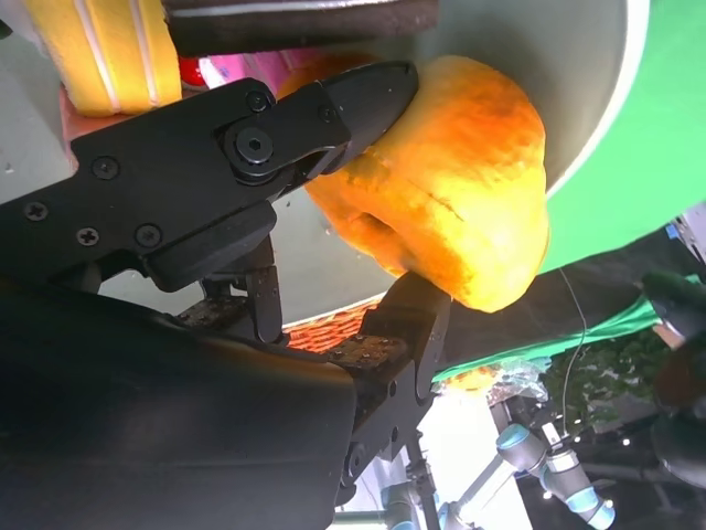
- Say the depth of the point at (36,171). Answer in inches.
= 7.2
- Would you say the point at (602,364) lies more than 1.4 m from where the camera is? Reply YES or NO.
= YES
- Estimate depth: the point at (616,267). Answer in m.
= 0.915
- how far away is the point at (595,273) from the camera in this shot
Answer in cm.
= 91.1
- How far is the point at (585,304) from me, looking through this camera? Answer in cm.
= 89.6
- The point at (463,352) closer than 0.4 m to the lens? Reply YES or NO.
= NO
